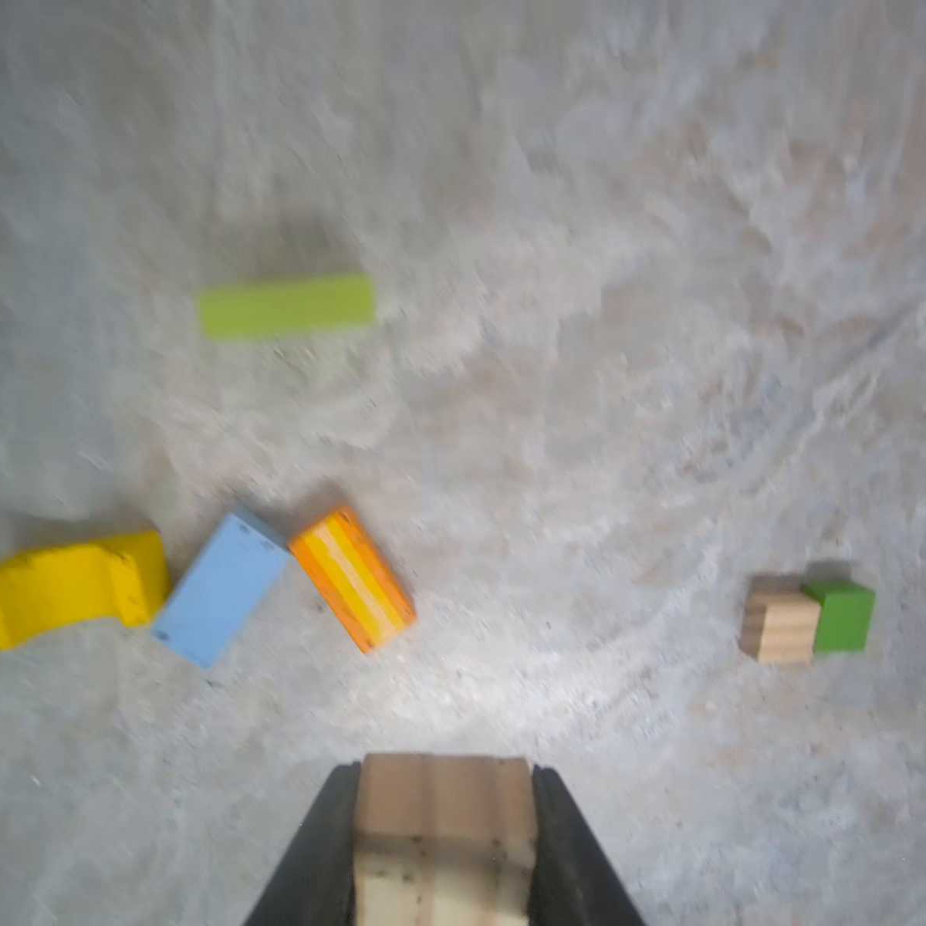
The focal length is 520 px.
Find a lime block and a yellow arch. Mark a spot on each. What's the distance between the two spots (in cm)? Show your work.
Lime block: pixel (287, 306), depth ~ 18.0 cm
Yellow arch: pixel (67, 588), depth ~ 20.7 cm
Gap in the image plane ~ 13.5 cm
Depth gap = 20.7 - 18.0 = 2.7 cm
Total distance = sqrt(gap in the image plane**2 + depth gap**2) = sqrt(13.5**2 + 2.7**2) = 13.8 cm
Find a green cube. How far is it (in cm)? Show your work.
Pixel: (843, 619)
Edge pixels: (837, 580), (845, 653)
Apparent size = sqrt((845 - 837)**2 + (653 - 580)**2) = 73 px
Physical size ~ 3.6 cm
Depth = focal length * physical size / apparent size = 520 * 3.6 / 73 = 25.6 cm
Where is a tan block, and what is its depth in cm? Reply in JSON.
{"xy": [445, 858], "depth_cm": 7.8}
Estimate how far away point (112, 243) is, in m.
0.194
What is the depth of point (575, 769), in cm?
27.5
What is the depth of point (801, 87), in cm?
21.7
